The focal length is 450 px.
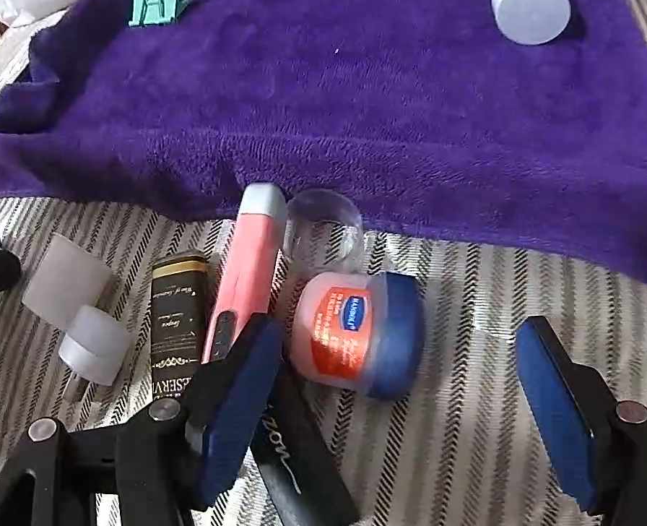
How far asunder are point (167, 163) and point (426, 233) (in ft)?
0.30

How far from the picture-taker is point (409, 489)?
11.4cm

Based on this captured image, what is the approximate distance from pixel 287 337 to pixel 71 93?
21.3cm

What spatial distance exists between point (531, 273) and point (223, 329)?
97mm

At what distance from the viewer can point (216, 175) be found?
14.3cm

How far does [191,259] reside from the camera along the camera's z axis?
0.505 feet

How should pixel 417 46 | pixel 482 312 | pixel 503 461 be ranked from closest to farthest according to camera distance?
pixel 503 461 → pixel 482 312 → pixel 417 46

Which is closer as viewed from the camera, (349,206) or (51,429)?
(51,429)

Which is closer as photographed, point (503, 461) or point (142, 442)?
point (142, 442)

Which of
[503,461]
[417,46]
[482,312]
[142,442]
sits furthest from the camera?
[417,46]

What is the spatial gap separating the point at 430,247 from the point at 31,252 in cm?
18.9

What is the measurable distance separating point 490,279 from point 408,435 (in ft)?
0.18

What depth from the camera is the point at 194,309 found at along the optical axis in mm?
144

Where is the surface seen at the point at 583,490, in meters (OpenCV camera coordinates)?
(0.043, 0.043, 0.062)

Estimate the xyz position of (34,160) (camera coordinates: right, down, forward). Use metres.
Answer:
(-0.139, -0.042, 0.173)

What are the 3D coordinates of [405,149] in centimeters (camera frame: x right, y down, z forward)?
(2.3, -3.1, 11.9)

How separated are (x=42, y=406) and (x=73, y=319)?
46 mm

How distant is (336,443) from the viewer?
12.5 centimetres

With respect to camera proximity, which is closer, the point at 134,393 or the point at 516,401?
the point at 516,401

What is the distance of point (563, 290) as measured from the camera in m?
0.13

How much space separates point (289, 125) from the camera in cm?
17.9

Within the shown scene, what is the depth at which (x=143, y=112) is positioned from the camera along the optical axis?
0.679ft

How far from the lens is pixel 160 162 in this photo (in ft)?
0.48
